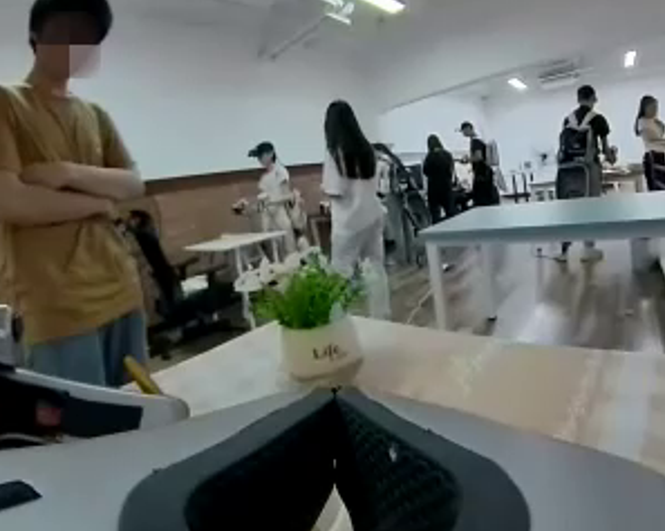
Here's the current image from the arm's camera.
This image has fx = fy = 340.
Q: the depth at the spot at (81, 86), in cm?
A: ~204.3 centimeters
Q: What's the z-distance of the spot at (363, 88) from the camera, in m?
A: ~4.101 meters
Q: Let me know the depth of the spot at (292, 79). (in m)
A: ~3.402 meters
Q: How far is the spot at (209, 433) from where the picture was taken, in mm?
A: ~83 millimeters
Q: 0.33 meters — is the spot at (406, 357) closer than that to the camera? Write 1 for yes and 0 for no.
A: 0
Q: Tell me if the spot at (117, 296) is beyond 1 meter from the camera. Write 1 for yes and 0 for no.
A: 0
